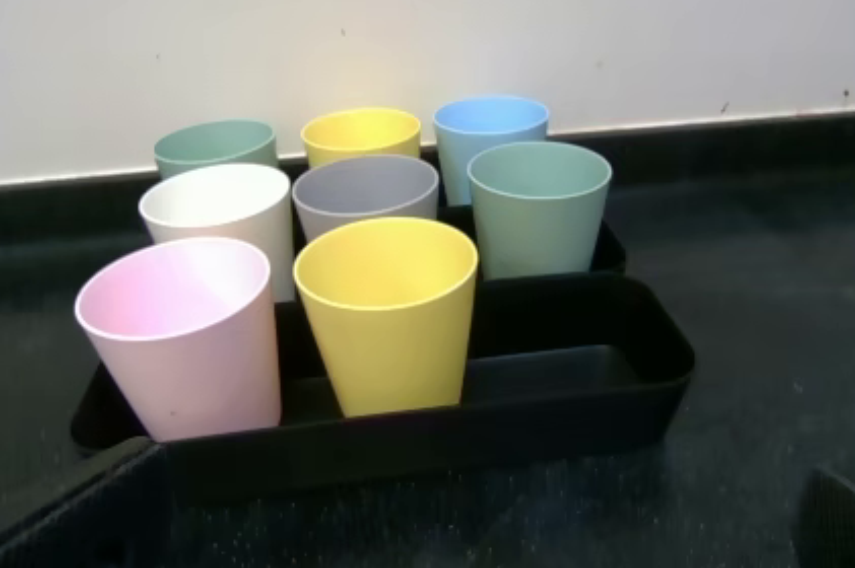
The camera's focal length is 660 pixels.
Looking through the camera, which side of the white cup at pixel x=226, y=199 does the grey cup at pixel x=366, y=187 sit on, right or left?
right
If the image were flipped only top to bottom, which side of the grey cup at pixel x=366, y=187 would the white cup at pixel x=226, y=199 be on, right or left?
left
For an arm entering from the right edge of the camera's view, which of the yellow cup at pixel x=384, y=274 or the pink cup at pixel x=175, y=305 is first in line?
the yellow cup
